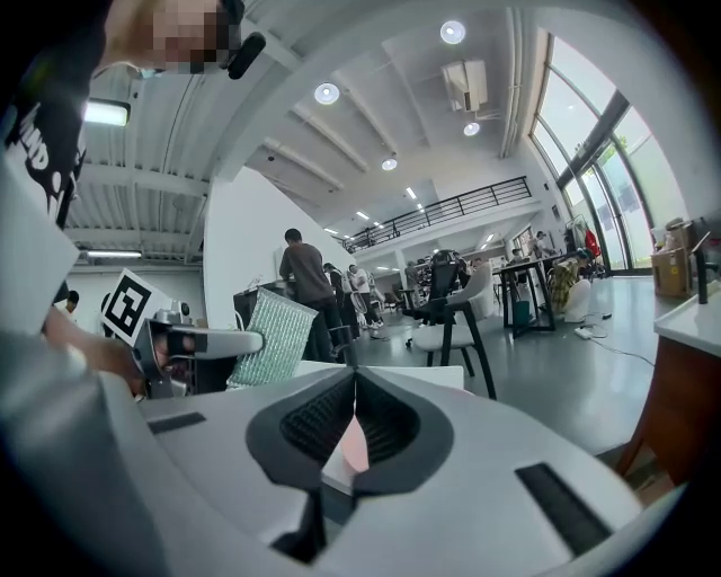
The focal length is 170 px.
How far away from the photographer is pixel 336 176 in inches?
234.13

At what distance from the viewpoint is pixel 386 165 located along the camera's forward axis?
4.69 metres

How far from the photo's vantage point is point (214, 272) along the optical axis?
4.427 ft

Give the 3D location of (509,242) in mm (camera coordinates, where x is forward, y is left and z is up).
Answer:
(4755, -5297, 1438)

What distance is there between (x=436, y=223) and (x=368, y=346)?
4631 mm

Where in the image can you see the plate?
(350, 441)

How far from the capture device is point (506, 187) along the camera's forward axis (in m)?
3.82

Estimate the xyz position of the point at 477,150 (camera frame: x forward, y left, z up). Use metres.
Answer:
(4.037, -3.850, 4.374)

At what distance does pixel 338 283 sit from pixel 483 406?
3.20 meters

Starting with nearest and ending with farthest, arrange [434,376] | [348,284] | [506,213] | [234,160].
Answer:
[434,376], [234,160], [348,284], [506,213]

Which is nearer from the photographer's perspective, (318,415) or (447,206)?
(318,415)

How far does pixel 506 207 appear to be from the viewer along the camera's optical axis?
153.67 inches

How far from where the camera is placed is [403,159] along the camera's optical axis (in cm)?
520.7

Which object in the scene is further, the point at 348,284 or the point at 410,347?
the point at 348,284

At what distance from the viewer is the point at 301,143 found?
416.0 centimetres

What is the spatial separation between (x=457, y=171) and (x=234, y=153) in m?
6.13

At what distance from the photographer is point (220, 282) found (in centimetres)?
139.0

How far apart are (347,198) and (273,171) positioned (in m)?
3.03
